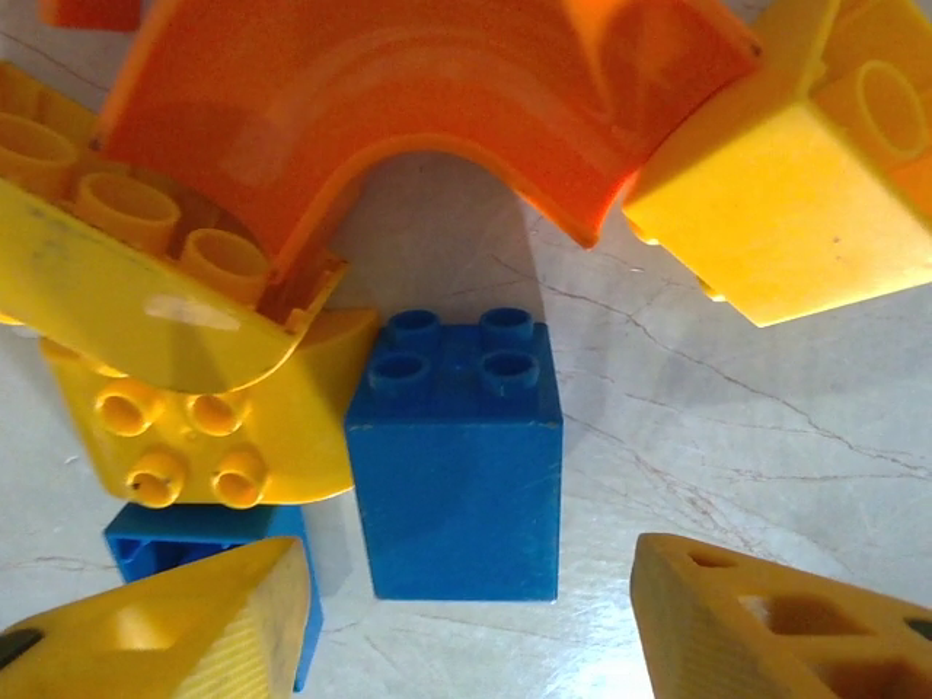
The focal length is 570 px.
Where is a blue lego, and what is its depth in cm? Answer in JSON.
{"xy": [455, 418], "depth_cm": 8.2}
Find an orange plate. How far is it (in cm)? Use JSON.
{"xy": [267, 102], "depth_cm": 7.9}
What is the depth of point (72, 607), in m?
0.068
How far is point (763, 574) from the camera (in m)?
0.074
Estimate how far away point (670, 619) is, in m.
0.077
